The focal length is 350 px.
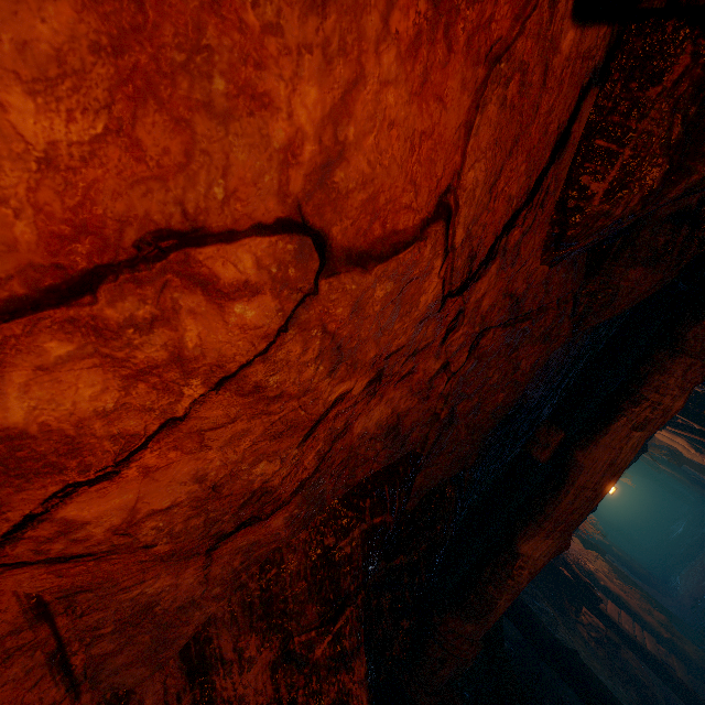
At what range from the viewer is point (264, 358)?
1001 mm

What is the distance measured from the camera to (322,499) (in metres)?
1.94

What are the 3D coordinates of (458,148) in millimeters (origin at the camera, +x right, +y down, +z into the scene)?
(330, -635, 1095)

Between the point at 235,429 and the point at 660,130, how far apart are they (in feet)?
7.47

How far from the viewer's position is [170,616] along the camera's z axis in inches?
63.7

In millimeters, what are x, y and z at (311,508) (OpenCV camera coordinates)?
(-221, 836, 1890)

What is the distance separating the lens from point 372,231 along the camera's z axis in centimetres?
99

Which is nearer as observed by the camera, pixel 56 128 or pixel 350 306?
pixel 56 128

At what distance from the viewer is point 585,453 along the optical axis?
7.88ft

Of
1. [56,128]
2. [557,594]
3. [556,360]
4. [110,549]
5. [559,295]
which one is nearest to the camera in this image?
[56,128]

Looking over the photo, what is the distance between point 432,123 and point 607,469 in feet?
8.19

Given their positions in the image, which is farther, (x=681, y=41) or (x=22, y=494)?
(x=681, y=41)

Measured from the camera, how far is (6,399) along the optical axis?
0.71 meters

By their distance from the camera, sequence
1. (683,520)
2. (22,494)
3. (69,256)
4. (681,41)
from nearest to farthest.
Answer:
(69,256) → (22,494) → (681,41) → (683,520)

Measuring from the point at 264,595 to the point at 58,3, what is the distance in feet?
7.49

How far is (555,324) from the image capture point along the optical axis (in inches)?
99.9

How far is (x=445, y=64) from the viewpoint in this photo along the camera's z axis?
3.01ft

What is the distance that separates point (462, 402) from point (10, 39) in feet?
7.99

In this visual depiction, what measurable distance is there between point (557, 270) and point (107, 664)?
3.06 meters

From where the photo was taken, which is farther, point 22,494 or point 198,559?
point 198,559

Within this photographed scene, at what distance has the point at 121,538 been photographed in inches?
43.3

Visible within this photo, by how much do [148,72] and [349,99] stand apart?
0.40 metres

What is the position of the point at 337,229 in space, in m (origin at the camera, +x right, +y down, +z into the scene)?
(-0.04, -0.32, 0.93)
